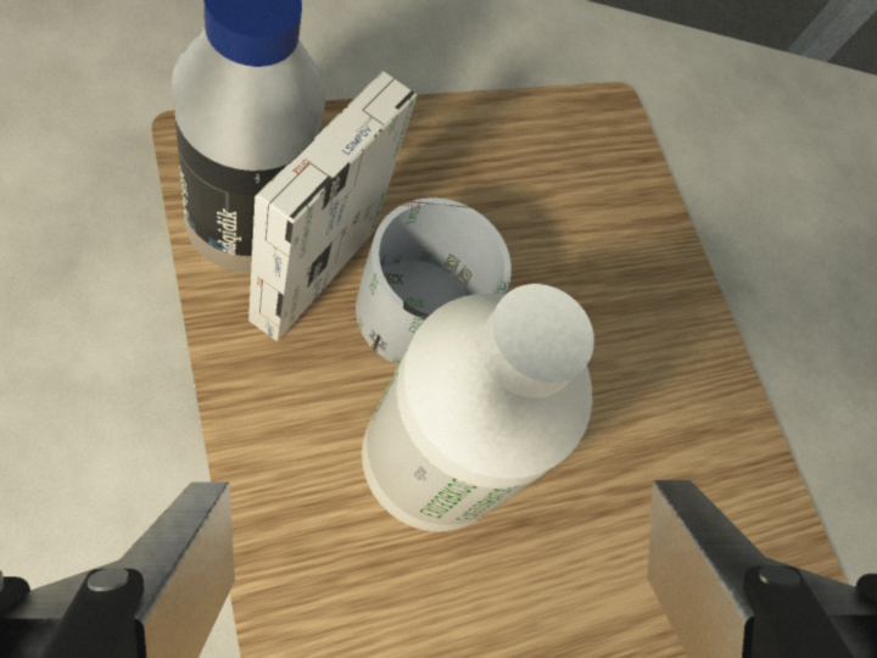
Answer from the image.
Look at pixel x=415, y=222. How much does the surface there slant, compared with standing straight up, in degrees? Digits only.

0

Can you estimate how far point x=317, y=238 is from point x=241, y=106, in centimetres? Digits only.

5

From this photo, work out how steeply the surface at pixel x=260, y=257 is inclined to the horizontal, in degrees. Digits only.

90

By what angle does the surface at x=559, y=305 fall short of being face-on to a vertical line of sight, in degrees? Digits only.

0

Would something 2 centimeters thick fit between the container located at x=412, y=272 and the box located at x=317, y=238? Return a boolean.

False

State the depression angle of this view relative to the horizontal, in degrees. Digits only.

62

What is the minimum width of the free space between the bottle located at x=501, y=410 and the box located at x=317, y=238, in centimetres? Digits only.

5

